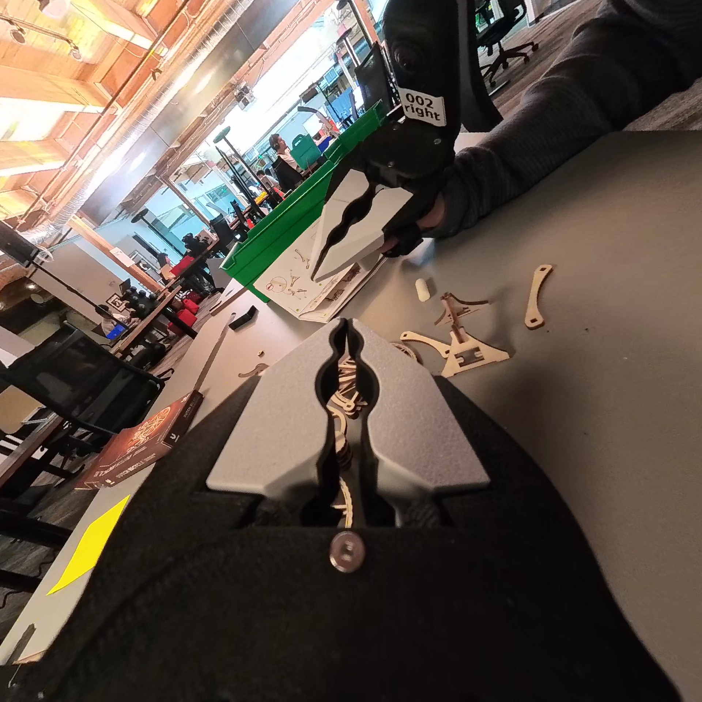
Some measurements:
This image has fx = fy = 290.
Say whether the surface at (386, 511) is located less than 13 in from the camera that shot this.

yes

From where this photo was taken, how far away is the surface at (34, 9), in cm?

303.2 cm

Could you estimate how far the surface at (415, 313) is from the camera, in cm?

25.7 cm

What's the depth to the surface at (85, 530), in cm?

37.5 cm

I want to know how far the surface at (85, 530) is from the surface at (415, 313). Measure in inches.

19.2 in

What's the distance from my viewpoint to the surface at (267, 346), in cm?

42.1 cm

